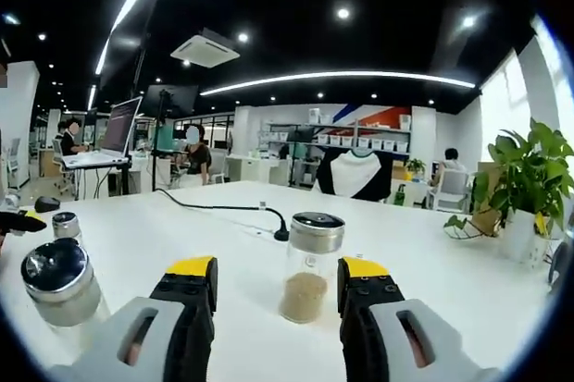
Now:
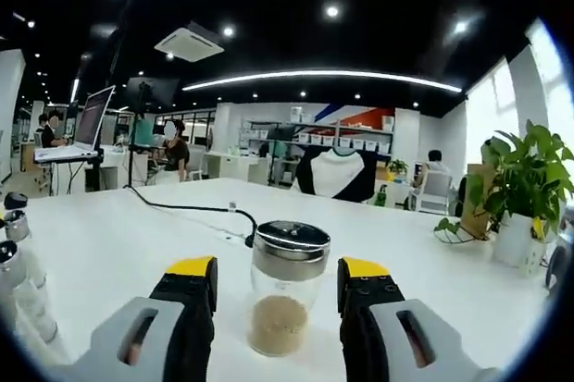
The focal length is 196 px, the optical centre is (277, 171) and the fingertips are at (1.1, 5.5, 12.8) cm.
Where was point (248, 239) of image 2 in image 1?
[277, 233]
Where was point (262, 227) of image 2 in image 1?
[294, 216]
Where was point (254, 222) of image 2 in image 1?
[282, 218]
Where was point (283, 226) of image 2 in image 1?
[311, 215]
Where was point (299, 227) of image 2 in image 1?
[323, 216]
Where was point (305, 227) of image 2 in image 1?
[328, 216]
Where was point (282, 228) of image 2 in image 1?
[310, 217]
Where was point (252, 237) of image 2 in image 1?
[281, 230]
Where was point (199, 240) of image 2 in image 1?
[233, 237]
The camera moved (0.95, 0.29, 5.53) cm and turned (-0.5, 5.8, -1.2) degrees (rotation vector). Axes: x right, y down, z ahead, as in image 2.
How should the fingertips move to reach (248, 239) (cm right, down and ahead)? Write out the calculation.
Match in image 1: (277, 233)
Lens distortion: small
Corrected for the turn = (277, 233) rotated by (0.5, -5.8, 1.2) degrees = (256, 231)
Shift in x = 256 - 248 = 8 px, too small to triangulate
Estimated depth ≈ 33.7 cm
Right of the camera ≈ -5.3 cm
Down from the camera ≈ 12.2 cm
Offset = (right, down, depth) - fingertips = (-5.3, 12.2, 33.7) - (1.1, 5.5, 12.8) = (-6.4, 6.7, 20.9) cm
Would the fingertips close on that exact spot? no
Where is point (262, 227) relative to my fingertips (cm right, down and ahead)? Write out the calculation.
Match in image 1: (294, 216)
Lens distortion: too large to triangulate
Estimated depth ≈ 13.5 cm
Right of the camera = (x - centre x) × depth / focal length = (262 - 277) × 13.5 / 196 = -1.0 cm
Down from the camera = (y - centre y) × depth / focal length = (227 - 171) × 13.5 / 196 = 3.9 cm
Offset = (right, down, depth) - fingertips = (-1.0, 3.9, 13.5) - (1.1, 5.5, 12.8) = (-2.1, -1.6, 0.7) cm
Would the fingertips close on that exact spot? maybe
